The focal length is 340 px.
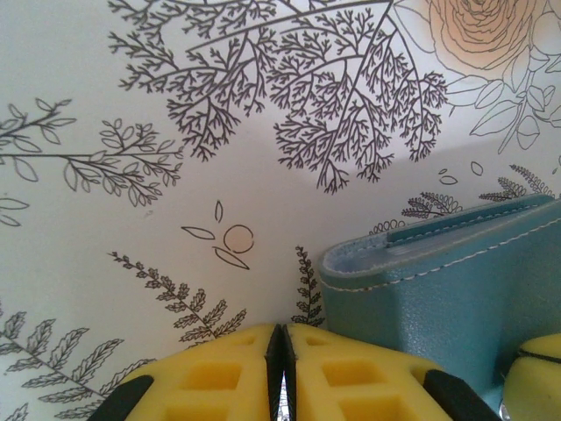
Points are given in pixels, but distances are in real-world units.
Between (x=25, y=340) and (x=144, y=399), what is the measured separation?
0.125 feet

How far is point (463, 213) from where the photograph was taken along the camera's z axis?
9.8 centimetres

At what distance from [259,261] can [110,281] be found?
0.113 feet

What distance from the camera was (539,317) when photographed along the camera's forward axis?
0.277 feet

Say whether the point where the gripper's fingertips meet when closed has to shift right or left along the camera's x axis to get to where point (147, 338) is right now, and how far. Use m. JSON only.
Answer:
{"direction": "left", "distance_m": 0.035}

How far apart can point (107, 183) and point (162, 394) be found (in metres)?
0.043

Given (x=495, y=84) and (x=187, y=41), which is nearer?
(x=187, y=41)

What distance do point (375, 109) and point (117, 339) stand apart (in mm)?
84

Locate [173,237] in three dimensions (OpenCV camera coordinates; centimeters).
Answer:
(-2.5, 0.6, 7.8)

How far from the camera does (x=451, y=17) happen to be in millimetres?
87

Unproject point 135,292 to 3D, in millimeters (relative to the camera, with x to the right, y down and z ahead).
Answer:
(-34, 19, 78)

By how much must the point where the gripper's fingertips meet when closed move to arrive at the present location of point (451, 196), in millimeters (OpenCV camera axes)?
(47, -38, 5)

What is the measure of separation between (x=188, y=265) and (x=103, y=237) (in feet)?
0.063

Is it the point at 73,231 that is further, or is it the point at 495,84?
the point at 495,84

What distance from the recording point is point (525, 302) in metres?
0.082

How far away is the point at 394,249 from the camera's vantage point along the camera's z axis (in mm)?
87

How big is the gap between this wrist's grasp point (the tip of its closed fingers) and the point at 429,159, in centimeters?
6.2

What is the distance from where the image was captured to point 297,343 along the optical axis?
7.8 centimetres

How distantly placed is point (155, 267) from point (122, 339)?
0.76 inches

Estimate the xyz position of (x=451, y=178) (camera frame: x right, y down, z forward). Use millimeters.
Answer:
(48, -9, 98)

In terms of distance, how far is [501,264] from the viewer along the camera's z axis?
77 mm

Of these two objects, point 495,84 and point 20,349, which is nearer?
point 20,349

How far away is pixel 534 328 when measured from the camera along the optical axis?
8.4 centimetres

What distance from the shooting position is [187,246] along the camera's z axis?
8.0 centimetres
